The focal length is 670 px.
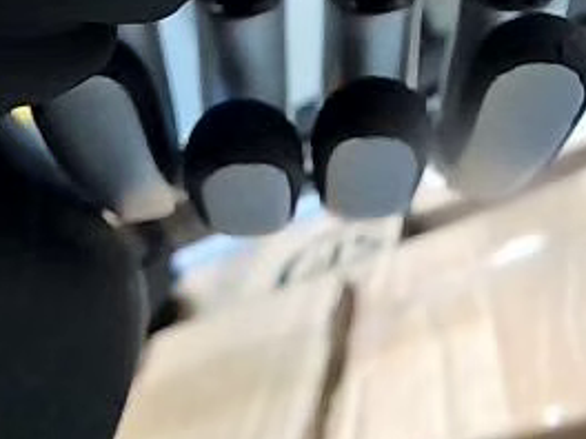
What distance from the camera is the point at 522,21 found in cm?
9.4

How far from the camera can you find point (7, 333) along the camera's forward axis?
0.10 metres

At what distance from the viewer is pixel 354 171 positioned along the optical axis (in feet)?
0.36

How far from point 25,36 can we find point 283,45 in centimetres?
5.2

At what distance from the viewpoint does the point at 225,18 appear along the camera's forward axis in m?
0.10

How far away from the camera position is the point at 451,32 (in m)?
0.11

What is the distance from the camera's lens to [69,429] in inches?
4.10

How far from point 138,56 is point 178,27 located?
0.01 meters

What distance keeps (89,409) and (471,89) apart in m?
0.08

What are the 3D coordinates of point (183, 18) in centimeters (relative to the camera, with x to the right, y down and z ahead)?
(-1.7, -3.1, 10.3)

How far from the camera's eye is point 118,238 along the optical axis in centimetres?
11.6

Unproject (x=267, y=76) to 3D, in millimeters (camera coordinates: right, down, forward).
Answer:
(-4, -23, 109)

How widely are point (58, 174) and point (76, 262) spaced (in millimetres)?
15

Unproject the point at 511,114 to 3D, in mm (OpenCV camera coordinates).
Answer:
(33, -16, 101)

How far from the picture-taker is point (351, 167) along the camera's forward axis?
10.8cm

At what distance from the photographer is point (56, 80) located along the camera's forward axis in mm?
70
